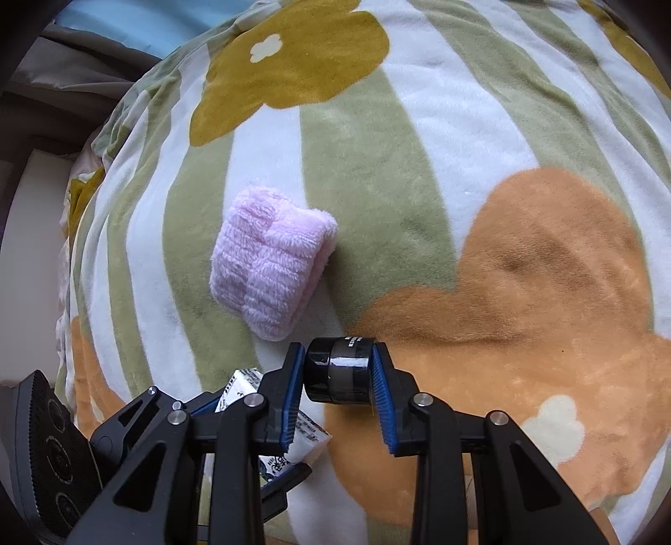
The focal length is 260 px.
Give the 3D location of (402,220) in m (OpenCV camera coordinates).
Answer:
(0.035, -0.031, 0.134)

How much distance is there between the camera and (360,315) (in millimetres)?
139

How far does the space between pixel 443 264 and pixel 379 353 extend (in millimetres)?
59

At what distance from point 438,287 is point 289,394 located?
9.0 cm

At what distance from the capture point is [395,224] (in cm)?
13.5

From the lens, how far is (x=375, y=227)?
0.14m

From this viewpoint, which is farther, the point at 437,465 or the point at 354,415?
the point at 354,415

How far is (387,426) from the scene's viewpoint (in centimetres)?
6.9

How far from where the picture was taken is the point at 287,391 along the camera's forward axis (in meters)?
0.08

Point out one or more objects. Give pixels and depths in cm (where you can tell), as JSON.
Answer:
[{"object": "small black jar", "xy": [338, 371], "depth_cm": 10.1}, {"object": "fleece blanket", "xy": [440, 126]}]

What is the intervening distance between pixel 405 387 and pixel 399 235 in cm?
8.1

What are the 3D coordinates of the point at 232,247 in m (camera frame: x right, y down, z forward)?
(-0.055, -0.015, 0.124)

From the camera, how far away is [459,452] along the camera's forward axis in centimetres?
4.9

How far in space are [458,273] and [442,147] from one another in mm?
79

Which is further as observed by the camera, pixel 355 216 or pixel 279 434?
pixel 355 216

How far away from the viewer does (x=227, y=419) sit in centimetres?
6.1

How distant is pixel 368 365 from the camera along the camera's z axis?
0.10 m
